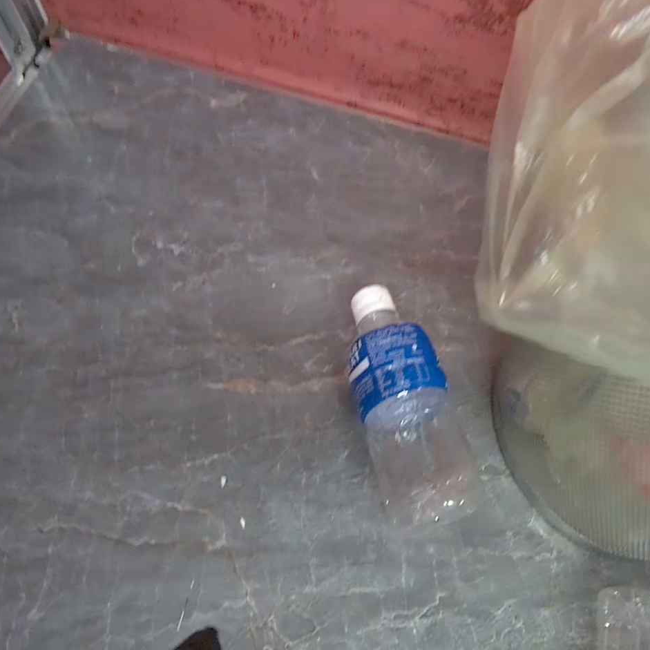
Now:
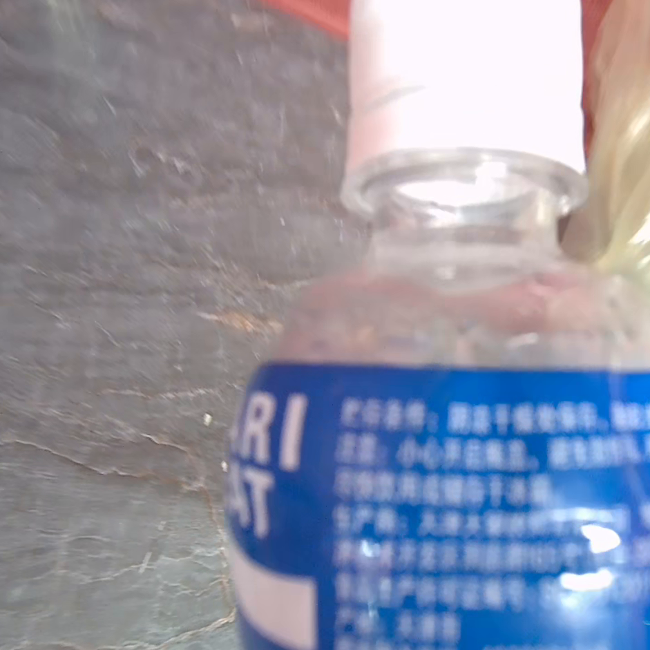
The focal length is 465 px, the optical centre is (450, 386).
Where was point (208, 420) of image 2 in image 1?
[224, 482]
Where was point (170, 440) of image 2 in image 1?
[192, 505]
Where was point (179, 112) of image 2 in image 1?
[171, 199]
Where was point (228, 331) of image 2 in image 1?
[234, 397]
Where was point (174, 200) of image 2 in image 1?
[174, 283]
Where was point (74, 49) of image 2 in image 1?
[73, 159]
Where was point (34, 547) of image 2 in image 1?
[84, 618]
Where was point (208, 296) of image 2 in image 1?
[213, 367]
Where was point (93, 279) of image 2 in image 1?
[110, 368]
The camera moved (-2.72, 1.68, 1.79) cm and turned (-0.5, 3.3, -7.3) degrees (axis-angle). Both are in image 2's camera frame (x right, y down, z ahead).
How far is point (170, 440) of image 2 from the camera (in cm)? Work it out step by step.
Match in image 1: (192, 505)
Lens distortion: small, but non-square pixels can throw off triangulation
Depth by eye ≈ 26.4 cm
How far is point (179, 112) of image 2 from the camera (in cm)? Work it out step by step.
Match in image 1: (171, 199)
Lens distortion: small, but non-square pixels can throw off triangulation
Depth by eye ≈ 34.8 cm
